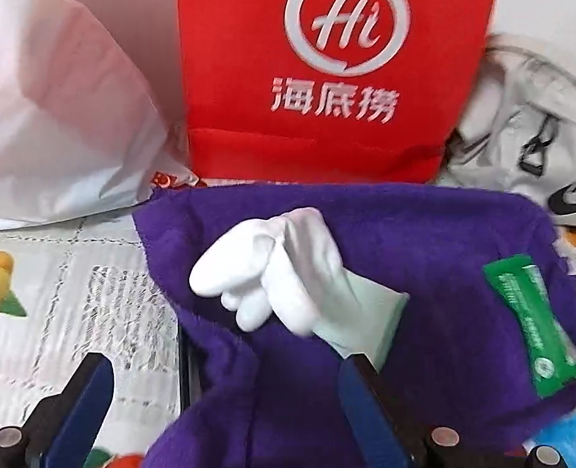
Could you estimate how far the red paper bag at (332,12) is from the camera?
22.7 centimeters.
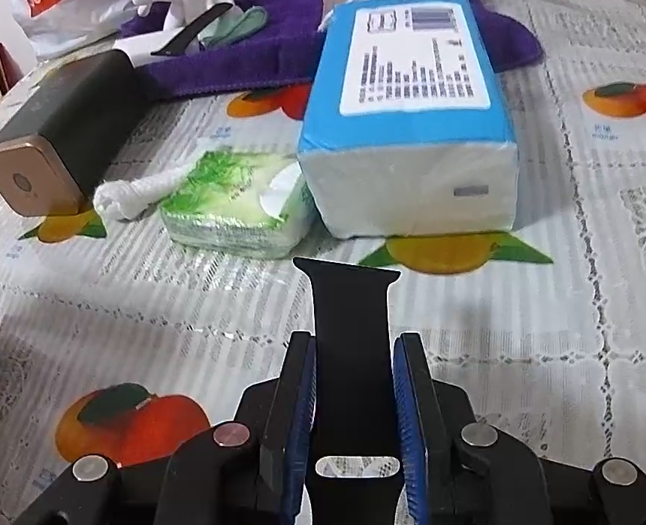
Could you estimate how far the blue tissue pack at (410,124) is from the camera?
17.5 centimeters.
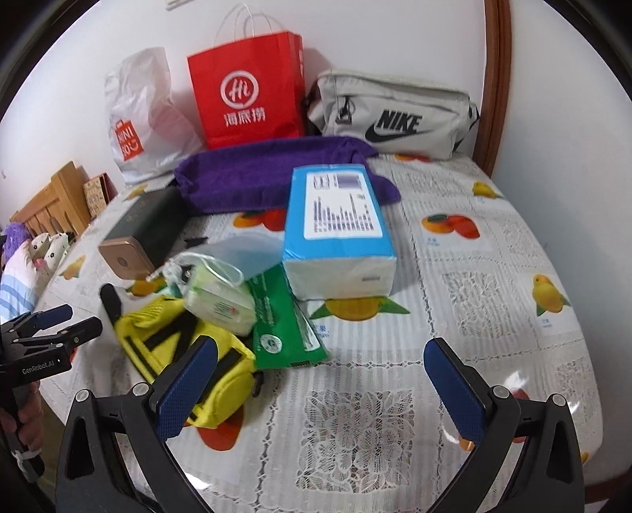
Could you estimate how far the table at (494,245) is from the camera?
25.9 centimeters.
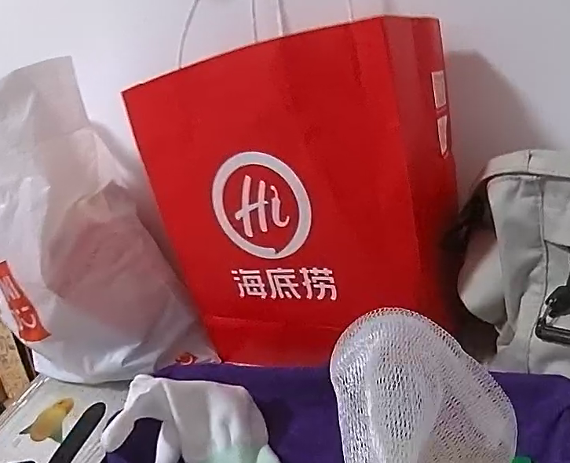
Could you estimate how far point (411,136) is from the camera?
30.5 centimeters.
